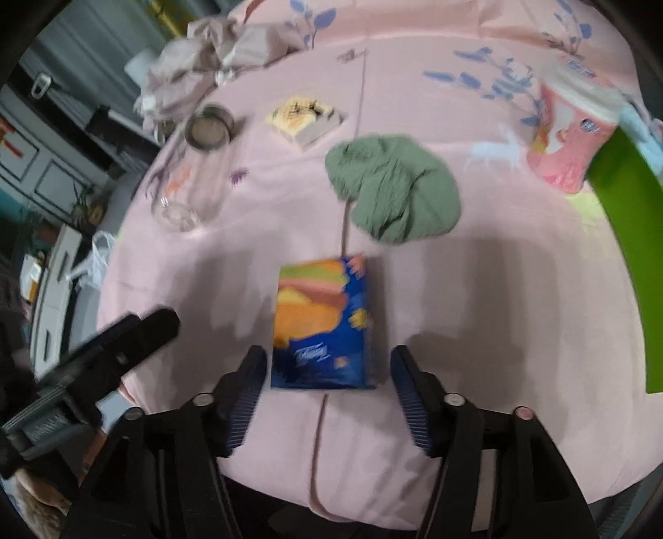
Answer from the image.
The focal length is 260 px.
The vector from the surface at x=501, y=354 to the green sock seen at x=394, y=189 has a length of 112 mm.
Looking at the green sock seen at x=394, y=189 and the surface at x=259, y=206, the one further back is the surface at x=259, y=206.
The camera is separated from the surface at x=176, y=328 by 110 mm.
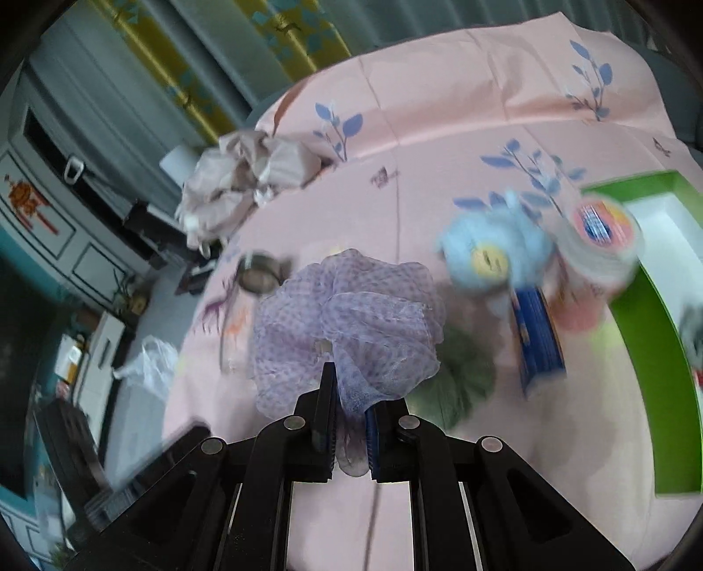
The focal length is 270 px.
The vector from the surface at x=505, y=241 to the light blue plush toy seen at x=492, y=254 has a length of 18 mm.
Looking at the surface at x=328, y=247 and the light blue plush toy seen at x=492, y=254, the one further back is the surface at x=328, y=247.
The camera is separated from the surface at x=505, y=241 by 169 mm.
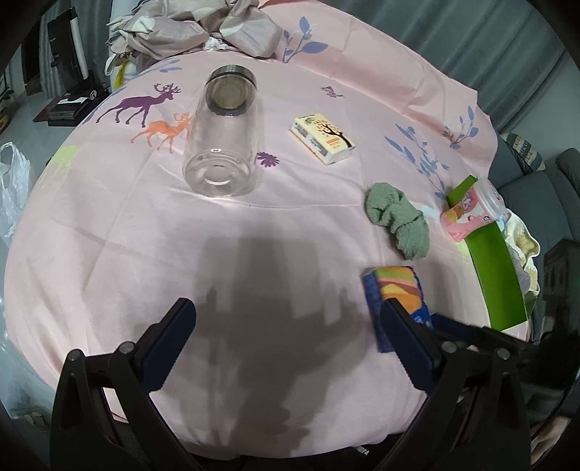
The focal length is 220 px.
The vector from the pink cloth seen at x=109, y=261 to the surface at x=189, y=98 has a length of 233 mm.
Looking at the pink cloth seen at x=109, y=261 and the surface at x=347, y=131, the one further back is the surface at x=347, y=131.
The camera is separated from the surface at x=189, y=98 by 234 mm.
